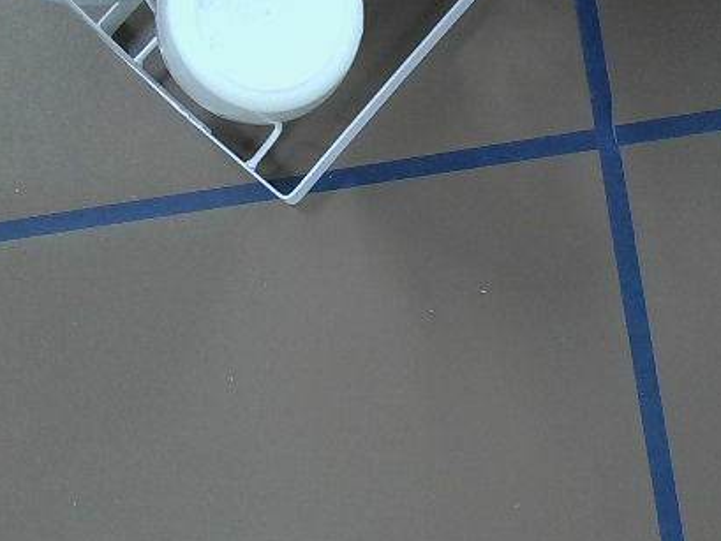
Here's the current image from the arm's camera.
Q: Estimate how far from the lens pixel (533,385) is.
A: 22.0 inches
B: 14.8 inches
A: B
Q: Which is at a greater distance from the camera, pixel (582,462) or pixel (173,43)?
A: pixel (582,462)
B: pixel (173,43)
A: A
Q: distance camera pixel (147,69)
A: 7.9 inches
B: 1.8 inches
C: 3.8 inches
D: 16.3 inches
A: D
Q: What's the spatial distance between pixel (173,43) and pixel (147,69)?
A: 7.2 inches
B: 3.6 inches
A: A
Q: Find the distance between pixel (647,13) and the camera.
A: 73.7 inches
B: 161.8 inches
C: 33.5 inches
D: 15.3 inches
A: D
Q: camera to pixel (464,152) distance pls
A: 58.0 inches
B: 15.4 inches
C: 29.9 inches
D: 8.0 inches
A: B
Q: Depth to pixel (90,360), please.
A: 15.9 inches
B: 29.8 inches
A: A
